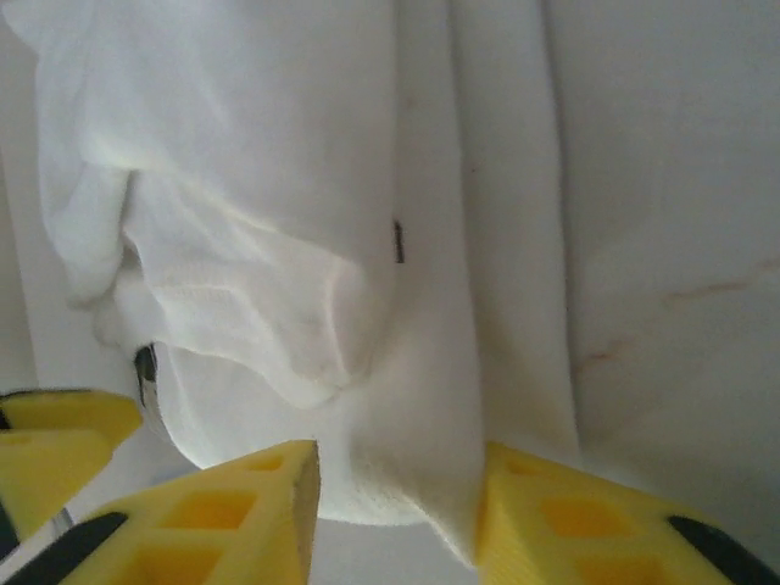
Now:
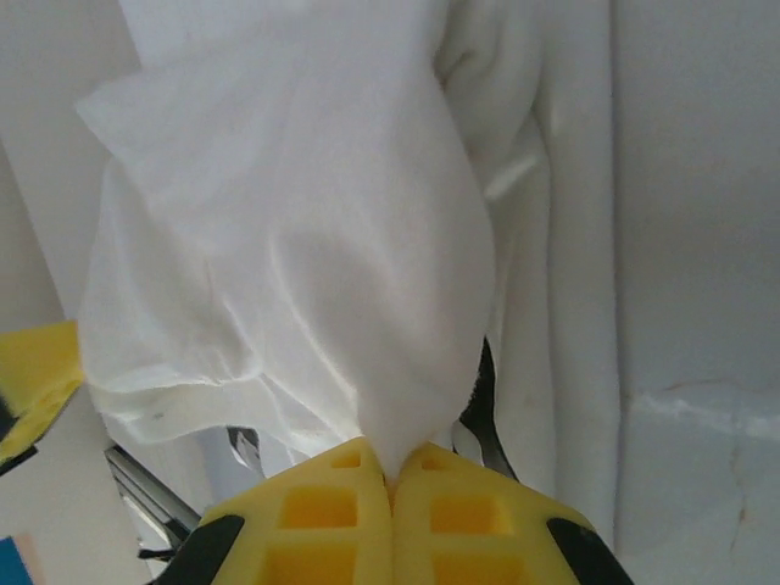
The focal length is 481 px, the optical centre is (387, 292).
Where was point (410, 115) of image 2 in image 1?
out of view
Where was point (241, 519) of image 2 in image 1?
on the gripper
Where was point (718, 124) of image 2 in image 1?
out of view
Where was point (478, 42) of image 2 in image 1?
out of view
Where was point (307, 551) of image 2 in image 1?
on the gripper
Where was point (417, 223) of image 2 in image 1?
out of view
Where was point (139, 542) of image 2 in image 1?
out of view
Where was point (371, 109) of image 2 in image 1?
out of view
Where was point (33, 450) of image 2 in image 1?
out of view
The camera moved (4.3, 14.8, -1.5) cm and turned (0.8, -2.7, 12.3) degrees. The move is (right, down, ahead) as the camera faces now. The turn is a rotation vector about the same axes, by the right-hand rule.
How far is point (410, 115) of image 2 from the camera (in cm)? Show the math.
In image 1: out of view, so can't triangulate
Depth ≈ 9.7 cm
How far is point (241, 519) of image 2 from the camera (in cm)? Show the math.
In image 1: it moves with the camera, so can't triangulate
Depth ≈ 6.3 cm
